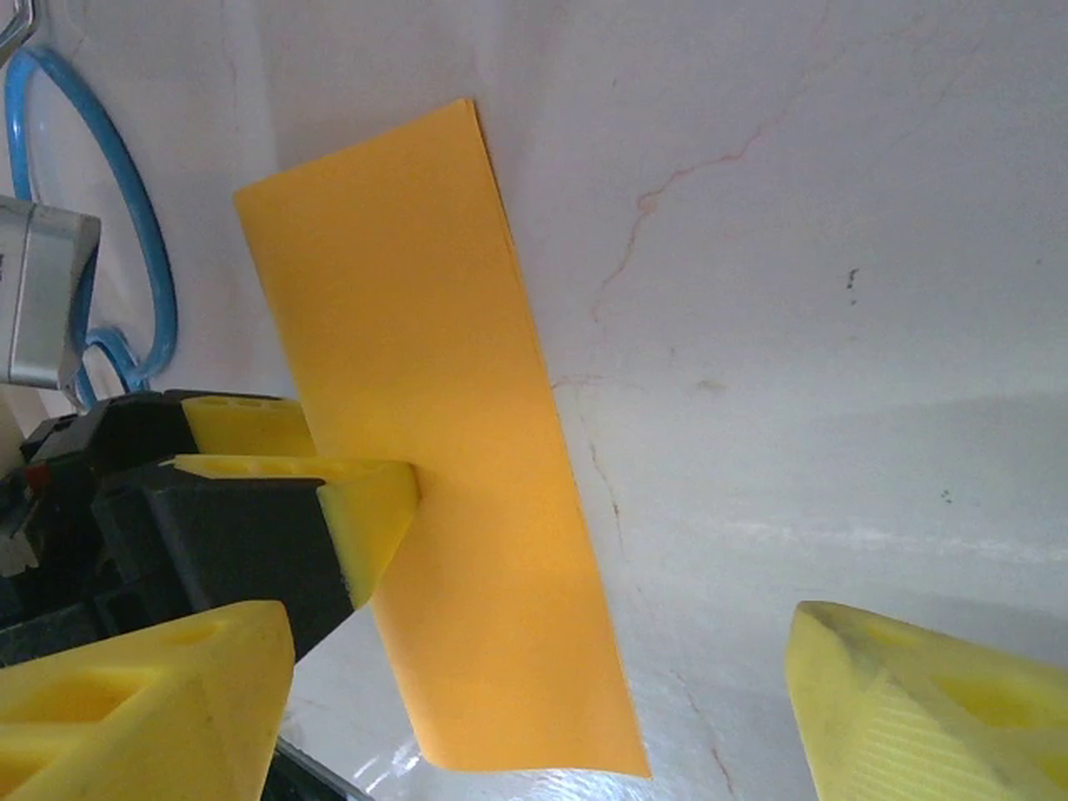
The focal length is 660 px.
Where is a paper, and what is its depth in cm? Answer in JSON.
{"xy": [443, 503], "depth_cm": 20.0}
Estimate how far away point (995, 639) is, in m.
0.116
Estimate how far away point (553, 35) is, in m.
0.133
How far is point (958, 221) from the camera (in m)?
0.099
